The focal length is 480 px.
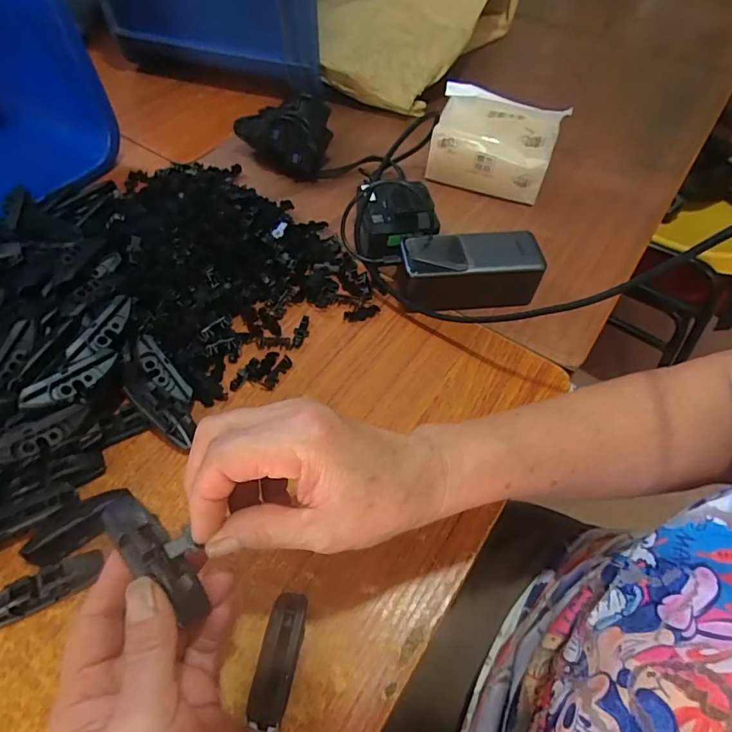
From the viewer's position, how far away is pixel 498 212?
55.4cm

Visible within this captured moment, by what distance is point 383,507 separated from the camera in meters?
0.229

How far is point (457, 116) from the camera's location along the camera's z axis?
20.89 inches

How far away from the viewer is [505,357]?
437 mm

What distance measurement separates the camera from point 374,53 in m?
0.641

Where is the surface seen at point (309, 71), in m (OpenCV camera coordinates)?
(-0.075, -0.393, 0.643)

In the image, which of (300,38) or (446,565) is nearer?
(446,565)

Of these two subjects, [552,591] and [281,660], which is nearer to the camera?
[281,660]

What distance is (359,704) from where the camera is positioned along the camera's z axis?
0.959 ft

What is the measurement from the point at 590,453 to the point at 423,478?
0.107 metres

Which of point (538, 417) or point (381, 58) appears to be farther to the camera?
point (381, 58)

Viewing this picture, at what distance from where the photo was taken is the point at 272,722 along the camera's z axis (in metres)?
0.274

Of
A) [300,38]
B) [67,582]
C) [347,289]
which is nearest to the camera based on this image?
[67,582]

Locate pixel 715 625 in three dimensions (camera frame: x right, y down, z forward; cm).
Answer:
(14.8, 11.0, 20.4)

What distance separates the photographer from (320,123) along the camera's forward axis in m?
0.556

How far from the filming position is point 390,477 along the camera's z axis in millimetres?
232

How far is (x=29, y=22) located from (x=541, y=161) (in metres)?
0.558

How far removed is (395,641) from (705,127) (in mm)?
770

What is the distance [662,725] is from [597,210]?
1.700ft

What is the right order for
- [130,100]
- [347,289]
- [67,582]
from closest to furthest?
1. [67,582]
2. [347,289]
3. [130,100]

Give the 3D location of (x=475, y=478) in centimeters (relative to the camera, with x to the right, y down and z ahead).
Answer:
(5.7, 5.9, 25.2)

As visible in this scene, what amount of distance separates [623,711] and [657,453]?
13.8 cm

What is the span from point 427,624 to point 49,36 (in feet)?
2.168
